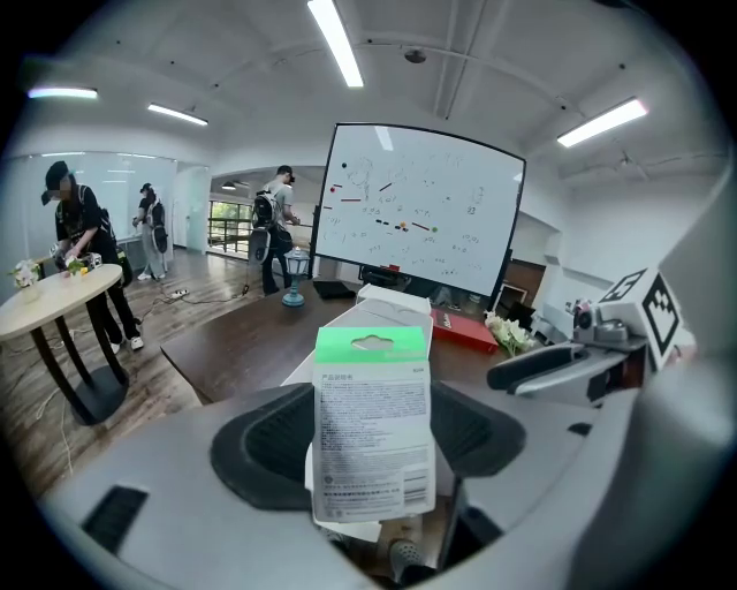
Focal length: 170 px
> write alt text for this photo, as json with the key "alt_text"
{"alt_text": "fisheye view of a gripper holding a white and green package over a dark table, with a whiteboard and people in the room behind"}
> Is distance camera to the small package @ column 375, row 399 smaller than 0.13 m? True or false?
true
> Order the point at column 479, row 373 and the point at column 509, row 197 by distance to the camera: which is closest?
the point at column 479, row 373
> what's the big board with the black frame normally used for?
writing and drawing with markers
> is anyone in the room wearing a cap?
yes, the person by the round table on the left has a dark cap on.
> What distance is there between the point at column 509, row 197 and the point at column 527, row 287 in meters?
3.392 m
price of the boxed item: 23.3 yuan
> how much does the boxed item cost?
the boxed item costs 23.3 yuan.
